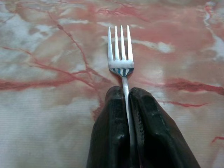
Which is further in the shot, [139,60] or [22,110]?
[139,60]

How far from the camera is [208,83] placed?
118 millimetres

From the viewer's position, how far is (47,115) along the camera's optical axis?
100mm

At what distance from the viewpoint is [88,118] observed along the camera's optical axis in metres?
0.102

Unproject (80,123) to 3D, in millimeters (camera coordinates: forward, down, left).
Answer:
(99, 28, 22)

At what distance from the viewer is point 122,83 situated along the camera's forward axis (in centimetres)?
11.9

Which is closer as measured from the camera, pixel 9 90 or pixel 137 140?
pixel 137 140

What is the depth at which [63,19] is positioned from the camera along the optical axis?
0.182 m

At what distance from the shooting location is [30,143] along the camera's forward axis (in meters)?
0.089

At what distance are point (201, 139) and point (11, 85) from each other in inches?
5.80

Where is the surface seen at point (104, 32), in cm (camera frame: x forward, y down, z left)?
(16.2, -5.8, 0.9)

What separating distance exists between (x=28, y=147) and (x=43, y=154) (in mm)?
11

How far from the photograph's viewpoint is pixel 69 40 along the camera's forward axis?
0.154m

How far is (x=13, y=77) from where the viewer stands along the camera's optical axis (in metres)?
0.121

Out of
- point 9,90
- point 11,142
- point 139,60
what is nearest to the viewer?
point 11,142

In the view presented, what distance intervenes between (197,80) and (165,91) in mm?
30

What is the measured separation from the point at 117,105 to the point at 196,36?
0.490 feet

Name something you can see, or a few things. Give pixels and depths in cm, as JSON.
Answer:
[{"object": "silver fork", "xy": [121, 64], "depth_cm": 12.8}]
